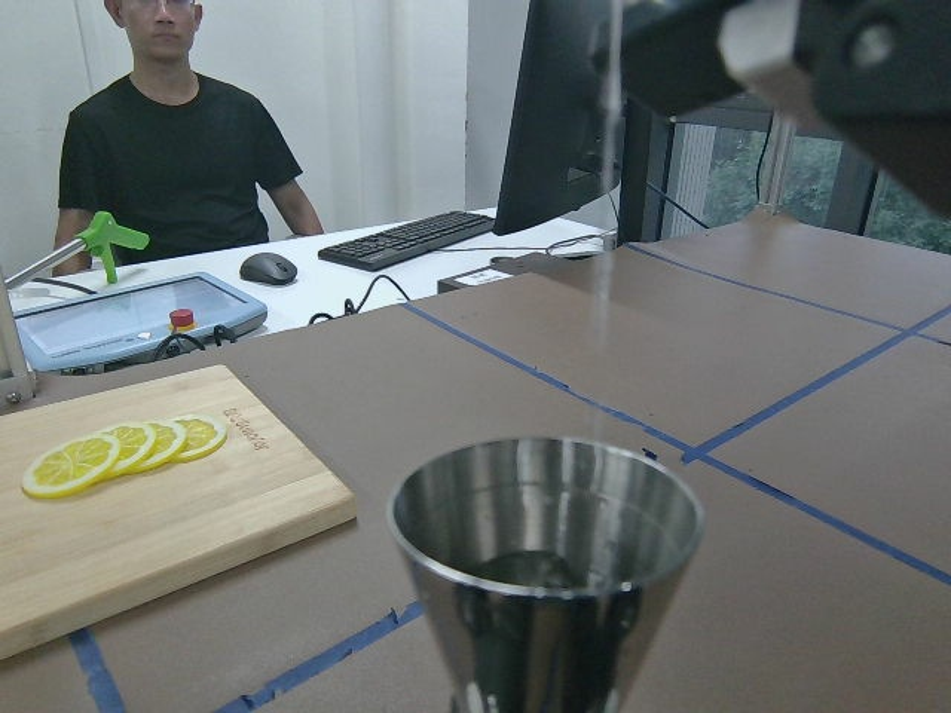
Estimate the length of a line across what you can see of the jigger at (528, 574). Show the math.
Real span ~ 4.5 cm
Edge pixels: (409, 574), (685, 574)
Span in pixels = 685 - 409 = 276 px
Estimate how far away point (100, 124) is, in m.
1.533
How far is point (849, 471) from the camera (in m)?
0.500
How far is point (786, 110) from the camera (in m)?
0.090
